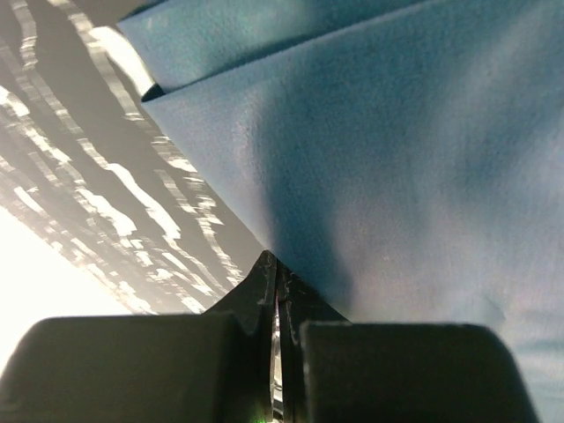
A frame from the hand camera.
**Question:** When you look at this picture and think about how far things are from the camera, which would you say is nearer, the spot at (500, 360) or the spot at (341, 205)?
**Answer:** The spot at (500, 360) is closest.

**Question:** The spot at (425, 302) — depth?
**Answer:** I'd estimate 11.9 cm.

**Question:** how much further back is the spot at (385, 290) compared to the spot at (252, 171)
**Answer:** The spot at (385, 290) is 2.2 cm farther back.

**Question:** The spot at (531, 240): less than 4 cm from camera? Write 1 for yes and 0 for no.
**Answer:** 0

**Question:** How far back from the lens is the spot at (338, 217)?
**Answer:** 10.2 cm, roughly.

